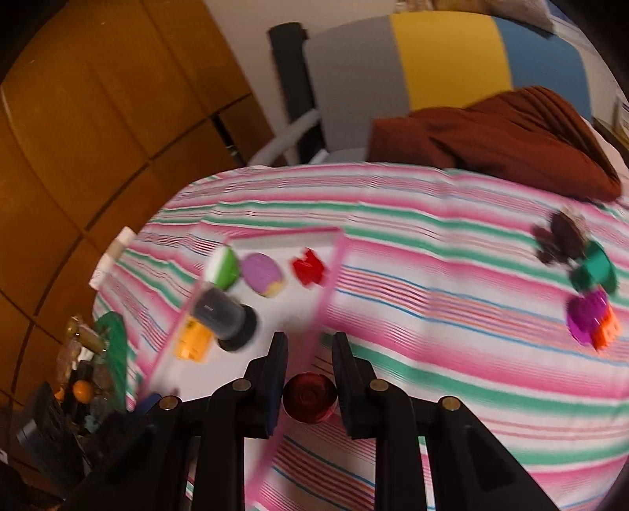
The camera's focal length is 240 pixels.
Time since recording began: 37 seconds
Determine the distance from the striped bed located at <433, 334> to pixel <319, 87>.
Answer: ~97.1 centimeters
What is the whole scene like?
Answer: A striped cloth covers a large surface holding a pink-edged white tray and small colourful items, with a black gripper in front. Behind it is a chair with grey, yellow and blue on its back and a reddish-brown cloth beside it. Brown wooden panelling fills the upper left.
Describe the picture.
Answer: A black gripper reaches over a striped surface with a pink-edged white tray and several small colourful objects.
Please determine whether the point located at <309, 397> is closer to the camera than pixel <160, 342>. (yes/no)
Answer: Yes
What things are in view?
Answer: Striped cloth, tray, small colourful objects, chair, brown fabric, black gripper.
What's the depth to the striped bed located at <433, 334>?
Answer: ~18.6 centimeters
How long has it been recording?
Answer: It has been recording for 37 seconds.
Any idea how far the point located at <309, 397> is from pixel <310, 275>?
Answer: ~17.0 centimeters
